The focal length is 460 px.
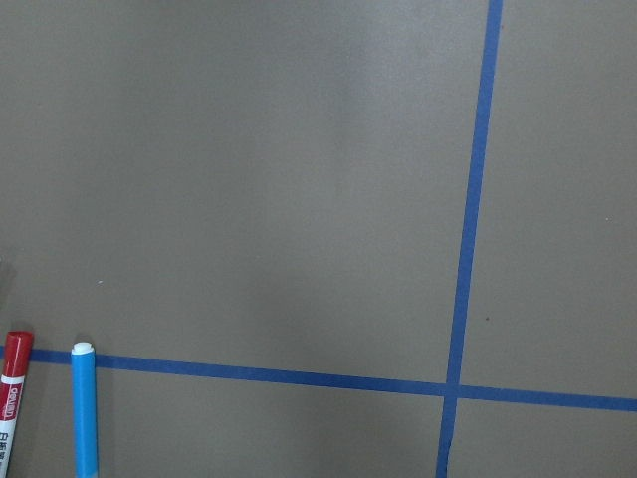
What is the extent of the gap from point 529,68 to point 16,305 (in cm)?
41.9

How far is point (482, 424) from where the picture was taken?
34.8cm

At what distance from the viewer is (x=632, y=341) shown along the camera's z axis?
1.135ft

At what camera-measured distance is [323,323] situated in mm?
345

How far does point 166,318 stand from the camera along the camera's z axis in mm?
344

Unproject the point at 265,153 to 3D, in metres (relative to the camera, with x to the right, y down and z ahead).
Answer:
(-0.039, -0.062, 0.339)

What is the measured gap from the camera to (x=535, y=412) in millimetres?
348

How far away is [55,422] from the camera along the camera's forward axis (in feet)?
1.140

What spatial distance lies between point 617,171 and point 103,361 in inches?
16.13

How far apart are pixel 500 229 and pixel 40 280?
34.5 centimetres

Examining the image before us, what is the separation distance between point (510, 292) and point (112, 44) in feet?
1.133

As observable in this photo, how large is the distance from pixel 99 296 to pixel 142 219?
0.218 ft

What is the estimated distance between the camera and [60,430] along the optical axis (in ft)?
1.141

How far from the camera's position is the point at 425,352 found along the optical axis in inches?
13.61

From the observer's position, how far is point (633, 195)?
341 mm

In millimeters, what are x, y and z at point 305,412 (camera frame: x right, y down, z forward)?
(-10, 133, 348)

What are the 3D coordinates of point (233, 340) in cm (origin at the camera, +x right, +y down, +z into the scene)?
(-6.4, 7.7, 34.5)
